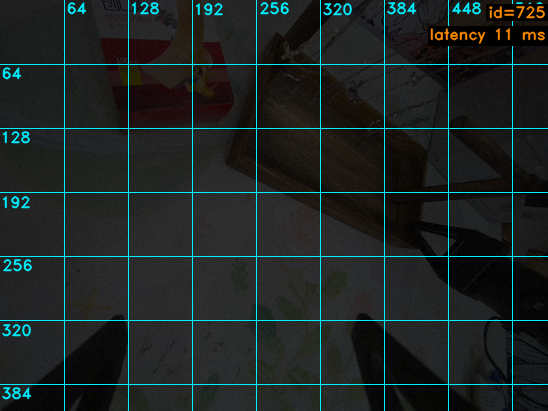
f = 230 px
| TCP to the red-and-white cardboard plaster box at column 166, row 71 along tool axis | 161 mm |
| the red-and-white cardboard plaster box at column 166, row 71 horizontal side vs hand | left |
